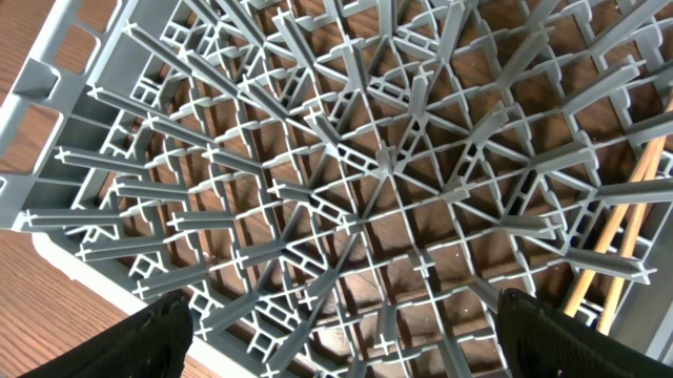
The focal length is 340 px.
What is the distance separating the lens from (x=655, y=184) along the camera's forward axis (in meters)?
0.211

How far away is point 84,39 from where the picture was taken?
1.224 ft

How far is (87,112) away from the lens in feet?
1.049

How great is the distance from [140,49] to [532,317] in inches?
15.24

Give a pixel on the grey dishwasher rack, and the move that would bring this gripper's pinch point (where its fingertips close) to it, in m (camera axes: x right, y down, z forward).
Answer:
(368, 158), offset (0.027, -0.061, 0.206)

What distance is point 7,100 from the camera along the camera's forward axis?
0.906 feet

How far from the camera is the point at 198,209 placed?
1.104ft

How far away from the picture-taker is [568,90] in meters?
0.281

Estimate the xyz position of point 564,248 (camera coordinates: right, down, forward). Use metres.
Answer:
(0.176, 0.046, 0.265)

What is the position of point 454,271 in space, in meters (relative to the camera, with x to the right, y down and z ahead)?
(0.098, 0.069, 0.289)

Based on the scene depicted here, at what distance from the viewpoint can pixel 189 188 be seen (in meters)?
0.336

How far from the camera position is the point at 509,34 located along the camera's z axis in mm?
286

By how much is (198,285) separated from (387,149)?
0.217 meters

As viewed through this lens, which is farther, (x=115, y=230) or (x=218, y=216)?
(x=115, y=230)

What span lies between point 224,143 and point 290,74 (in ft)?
0.304

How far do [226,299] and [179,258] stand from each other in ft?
0.214

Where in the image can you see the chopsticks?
[613,223]

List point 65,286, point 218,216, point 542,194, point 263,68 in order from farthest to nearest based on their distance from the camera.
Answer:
point 65,286 > point 263,68 > point 218,216 > point 542,194
